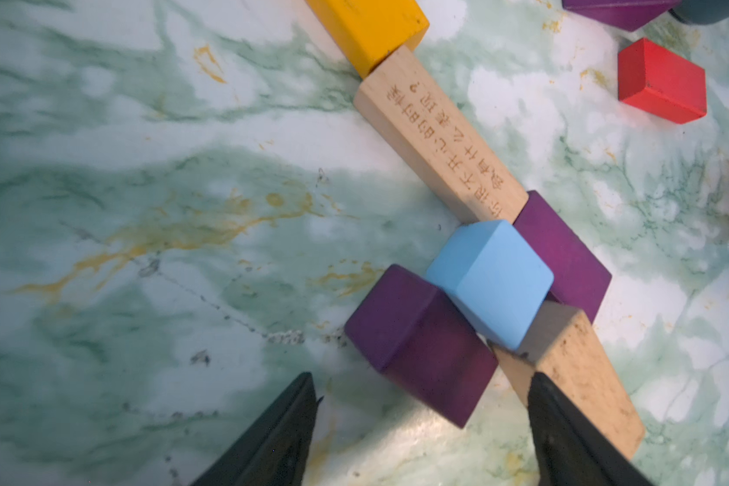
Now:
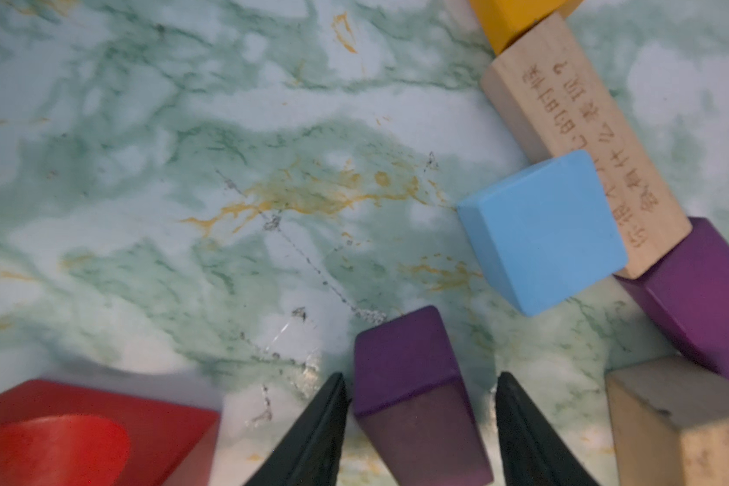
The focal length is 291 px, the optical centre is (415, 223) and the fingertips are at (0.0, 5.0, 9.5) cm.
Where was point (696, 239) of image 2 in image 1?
[532, 206]
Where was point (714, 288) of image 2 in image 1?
[550, 238]
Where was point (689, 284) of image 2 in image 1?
[534, 239]
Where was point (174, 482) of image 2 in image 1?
out of view
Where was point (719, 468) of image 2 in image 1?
[566, 373]
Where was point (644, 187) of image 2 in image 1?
[492, 171]
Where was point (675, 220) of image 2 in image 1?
[517, 193]
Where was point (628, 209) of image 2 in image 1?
[485, 189]
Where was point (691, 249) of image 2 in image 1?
[530, 213]
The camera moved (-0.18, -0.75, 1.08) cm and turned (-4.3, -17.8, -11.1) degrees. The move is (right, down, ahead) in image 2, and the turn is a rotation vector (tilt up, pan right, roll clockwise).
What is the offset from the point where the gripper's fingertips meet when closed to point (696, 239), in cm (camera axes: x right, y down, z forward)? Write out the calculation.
Same point in image 1: (532, 206)
Lens distortion: small
Without the rotation = (532, 206) rotated by (4.3, 17.8, 11.1) degrees = (661, 216)
Shift in x = 661 - 696 = -35 px
Pixels from centre = 661 - 415 = 246 px
Depth = (focal length * move right - pixels from centre * move ahead) / shift = (291 * (-0.18) - 246 * 1.08) / (-35) = (-52.38 - 265.68) / (-35) = -318.06 / (-35) = 9.1 cm
Right of the camera = (x - centre x) * depth / focal length = (696 - 415) * 9.1 / 291 = 8.8 cm
Down from the camera = (y - centre y) * depth / focal length = (239 - 223) * 9.1 / 291 = 0.5 cm
Offset = (right, down, depth) - fingertips = (8.8, 0.5, 9.1) - (0.0, 5.0, 9.5) = (8.8, -4.5, -0.4) cm
Between the fingers? no
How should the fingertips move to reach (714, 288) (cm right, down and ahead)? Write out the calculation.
Same point in image 1: (550, 238)
Lens distortion: small
Without the rotation = (550, 238) rotated by (4.3, 17.8, 11.1) degrees = (677, 259)
Shift in x = 677 - 714 = -37 px
Pixels from centre = 677 - 415 = 262 px
Depth = (focal length * move right - pixels from centre * move ahead) / shift = (291 * (-0.18) - 262 * 1.08) / (-37) = (-52.38 - 282.96) / (-37) = -335.34 / (-37) = 9.1 cm
Right of the camera = (x - centre x) * depth / focal length = (714 - 415) * 9.1 / 291 = 9.4 cm
Down from the camera = (y - centre y) * depth / focal length = (288 - 223) * 9.1 / 291 = 2.0 cm
Offset = (right, down, depth) - fingertips = (9.4, 2.0, 9.1) - (0.0, 5.0, 9.5) = (9.4, -3.0, -0.4) cm
Between the fingers? no
